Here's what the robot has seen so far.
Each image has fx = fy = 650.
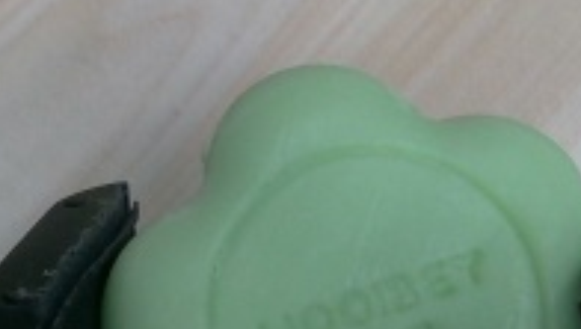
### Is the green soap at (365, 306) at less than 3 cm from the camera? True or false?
false

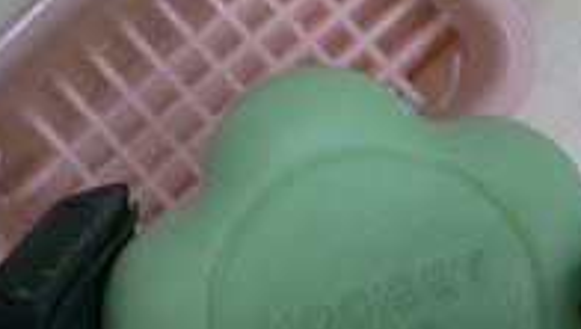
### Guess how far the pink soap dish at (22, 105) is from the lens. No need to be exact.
15 cm

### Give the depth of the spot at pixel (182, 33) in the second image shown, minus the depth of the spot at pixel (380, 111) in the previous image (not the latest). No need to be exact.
8 cm

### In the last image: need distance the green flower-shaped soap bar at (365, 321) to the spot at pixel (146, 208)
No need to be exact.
9 cm

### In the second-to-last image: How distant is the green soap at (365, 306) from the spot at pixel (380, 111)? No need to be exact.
2 cm

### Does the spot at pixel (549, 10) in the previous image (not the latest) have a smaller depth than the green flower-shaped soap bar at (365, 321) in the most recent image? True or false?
false

